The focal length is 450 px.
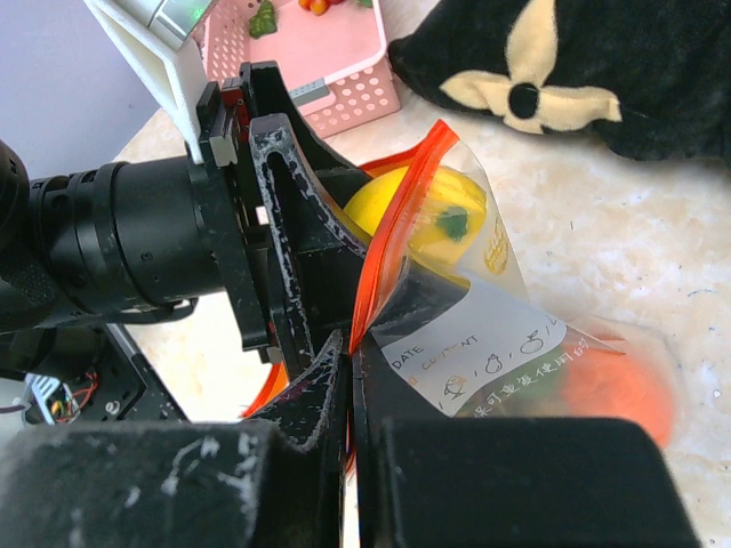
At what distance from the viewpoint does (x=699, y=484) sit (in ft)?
0.930

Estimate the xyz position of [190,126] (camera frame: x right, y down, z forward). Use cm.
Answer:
(-5.5, -4.7, 13.9)

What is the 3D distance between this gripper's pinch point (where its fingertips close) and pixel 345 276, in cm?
2.1

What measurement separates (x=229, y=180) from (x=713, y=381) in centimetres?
33.6

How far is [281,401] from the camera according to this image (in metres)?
0.087

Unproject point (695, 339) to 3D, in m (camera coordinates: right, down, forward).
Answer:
(0.233, 0.044, 0.313)

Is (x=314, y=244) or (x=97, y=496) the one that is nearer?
(x=97, y=496)

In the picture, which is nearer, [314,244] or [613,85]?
[314,244]

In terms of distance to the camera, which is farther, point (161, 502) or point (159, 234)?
point (159, 234)

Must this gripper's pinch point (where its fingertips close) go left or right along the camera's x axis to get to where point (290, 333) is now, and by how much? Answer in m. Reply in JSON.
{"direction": "left", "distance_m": 0.021}

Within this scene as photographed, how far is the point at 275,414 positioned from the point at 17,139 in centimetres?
74.6

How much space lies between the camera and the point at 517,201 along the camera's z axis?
39.9 cm

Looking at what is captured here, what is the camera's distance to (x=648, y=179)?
1.197ft

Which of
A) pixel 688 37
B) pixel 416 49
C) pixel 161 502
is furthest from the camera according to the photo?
pixel 416 49

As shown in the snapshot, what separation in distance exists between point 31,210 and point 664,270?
1.275 ft

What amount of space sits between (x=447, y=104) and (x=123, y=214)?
0.355m

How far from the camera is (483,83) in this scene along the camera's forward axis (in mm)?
389

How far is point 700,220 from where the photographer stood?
33.9 centimetres

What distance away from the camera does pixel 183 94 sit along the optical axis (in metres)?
0.135

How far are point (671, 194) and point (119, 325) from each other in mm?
574

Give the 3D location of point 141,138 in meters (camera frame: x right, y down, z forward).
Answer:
(-0.326, -0.203, 0.646)

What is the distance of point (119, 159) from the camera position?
648 mm

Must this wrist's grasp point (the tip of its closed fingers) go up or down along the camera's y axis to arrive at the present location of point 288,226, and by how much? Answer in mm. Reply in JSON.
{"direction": "up", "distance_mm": 36}

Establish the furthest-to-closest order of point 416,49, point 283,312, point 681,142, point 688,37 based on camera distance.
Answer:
point 416,49, point 681,142, point 688,37, point 283,312

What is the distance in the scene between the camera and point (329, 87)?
1.412 ft

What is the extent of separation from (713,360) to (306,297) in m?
0.305

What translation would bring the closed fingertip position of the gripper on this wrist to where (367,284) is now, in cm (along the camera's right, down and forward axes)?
(0.4, -1.8, -1.0)
